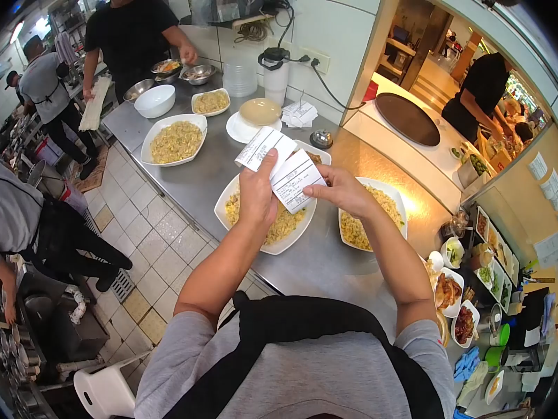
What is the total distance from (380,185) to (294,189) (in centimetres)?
39.5

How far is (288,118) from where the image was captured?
0.73 m

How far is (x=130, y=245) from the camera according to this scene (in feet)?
4.42

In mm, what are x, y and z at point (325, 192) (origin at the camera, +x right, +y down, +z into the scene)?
(71, -27, 325)

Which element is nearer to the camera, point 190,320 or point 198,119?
point 190,320

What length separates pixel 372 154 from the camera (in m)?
0.72

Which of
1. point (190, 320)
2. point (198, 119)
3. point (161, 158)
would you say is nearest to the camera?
point (190, 320)

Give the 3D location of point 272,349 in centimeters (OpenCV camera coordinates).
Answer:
(-0.6, 15.0, 19.5)

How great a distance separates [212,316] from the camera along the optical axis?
0.31 m

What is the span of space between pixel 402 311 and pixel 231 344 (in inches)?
11.86

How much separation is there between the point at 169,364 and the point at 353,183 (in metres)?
0.34

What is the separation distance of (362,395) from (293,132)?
76.7 cm

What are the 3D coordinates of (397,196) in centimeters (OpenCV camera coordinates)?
(36.7, -4.4, 59.0)

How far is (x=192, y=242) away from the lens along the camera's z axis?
4.580 feet

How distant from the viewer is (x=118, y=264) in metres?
1.27

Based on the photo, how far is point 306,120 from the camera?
2.377 ft

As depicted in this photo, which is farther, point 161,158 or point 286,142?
point 161,158

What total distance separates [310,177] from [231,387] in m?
0.31

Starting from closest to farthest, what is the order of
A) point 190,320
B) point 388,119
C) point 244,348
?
point 244,348
point 190,320
point 388,119

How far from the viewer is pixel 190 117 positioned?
2.246ft

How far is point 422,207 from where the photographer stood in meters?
0.66

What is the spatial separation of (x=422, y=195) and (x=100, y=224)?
2.25 meters

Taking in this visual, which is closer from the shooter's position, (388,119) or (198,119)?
(198,119)
